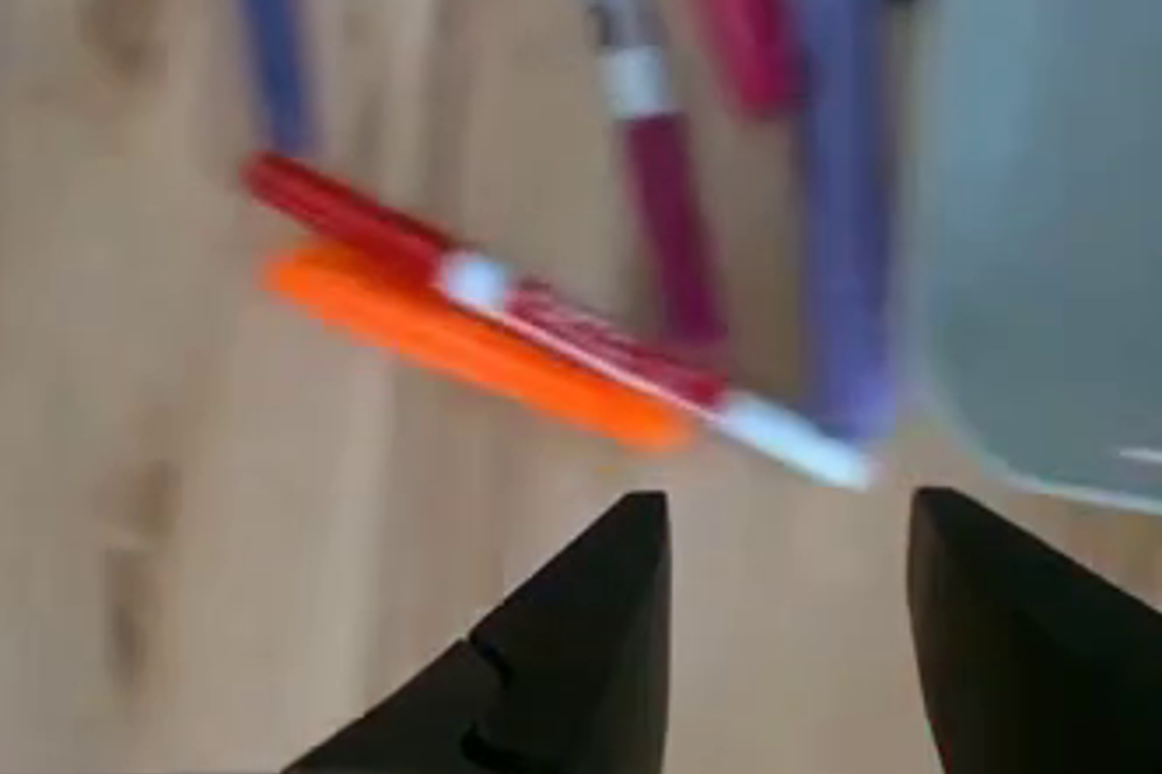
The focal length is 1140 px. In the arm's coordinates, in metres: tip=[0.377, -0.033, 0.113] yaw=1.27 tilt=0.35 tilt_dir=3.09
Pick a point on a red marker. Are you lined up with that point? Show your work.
Red marker: at (470, 281)
Where the gripper would land: (804, 430)
Offset right in the image ≈ -0.064 m
Offset up in the image ≈ 0.028 m
Image right, in the arm's axes = (cos(yaw), sin(yaw)) = (cos(1.27), sin(1.27)) = (0.296, 0.955)
Image up, in the arm's axes = (-sin(yaw), cos(yaw)) = (-0.955, 0.296)
Move = offset right × image right + offset up × image up = -0.064 × (0.296, 0.955) + 0.028 × (-0.955, 0.296) = (-0.046, -0.053) m
Goal = tip + move = (0.377, -0.033) + (-0.046, -0.053) = (0.331, -0.086) m
Length of the move = √((-0.046)² + (-0.053)²) = 0.070 m
Lined up (within 0.02 m)? 0.070 ≥ 0.02, so no
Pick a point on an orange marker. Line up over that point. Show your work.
Orange marker: at (470, 355)
Where the gripper would land: (804, 430)
Offset right in the image ≈ -0.064 m
Offset up in the image ≈ 0.014 m
Image right, in the arm's axes = (cos(yaw), sin(yaw)) = (cos(1.27), sin(1.27)) = (0.296, 0.955)
Image up, in the arm's axes = (-sin(yaw), cos(yaw)) = (-0.955, 0.296)
Move = offset right × image right + offset up × image up = -0.064 × (0.296, 0.955) + 0.014 × (-0.955, 0.296) = (-0.032, -0.057) m
Goal = tip + move = (0.377, -0.033) + (-0.032, -0.057) = (0.345, -0.090) m
Length of the move = √((-0.032)² + (-0.057)²) = 0.065 m
Lined up already (within 0.02 m)? 0.065 ≥ 0.02, so no
